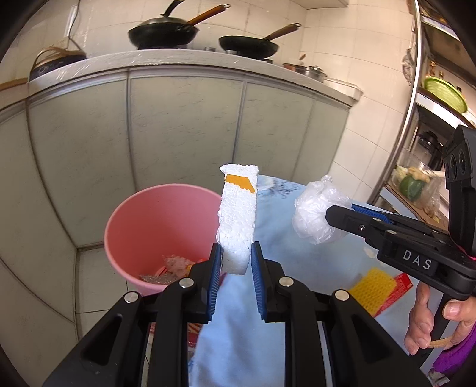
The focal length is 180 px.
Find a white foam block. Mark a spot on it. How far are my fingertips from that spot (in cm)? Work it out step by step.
Where the fingertips would meet: pixel (236, 250), depth ≈ 13.1 cm
White foam block: pixel (238, 214), depth ≈ 13.2 cm
Ahead = object depth - fingertip depth = 13.2 - 13.1 = 0.1 cm
Right of the fingertips ≈ 0.2 cm
Down from the fingertips ≈ -2.6 cm
Total distance = sqrt(ahead^2 + right^2 + down^2) = sqrt(0.1^2 + 0.2^2 + (-2.6)^2) = 2.6 cm
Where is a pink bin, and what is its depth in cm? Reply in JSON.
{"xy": [155, 220], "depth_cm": 35.9}
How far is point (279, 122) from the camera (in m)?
0.724
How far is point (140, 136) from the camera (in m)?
0.504
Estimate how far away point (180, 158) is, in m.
0.625
